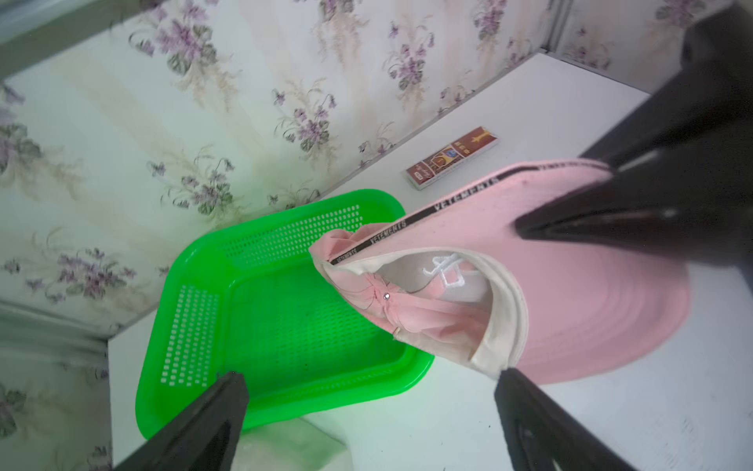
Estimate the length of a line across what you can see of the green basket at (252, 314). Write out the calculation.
Actual span: about 27.4 cm
Opposite edges: (248, 222), (294, 417)
Span in the image = sqrt((294 - 248)^2 + (417 - 222)^2) = 200 px
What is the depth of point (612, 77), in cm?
64.4
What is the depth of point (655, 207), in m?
0.093
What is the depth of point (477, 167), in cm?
51.7
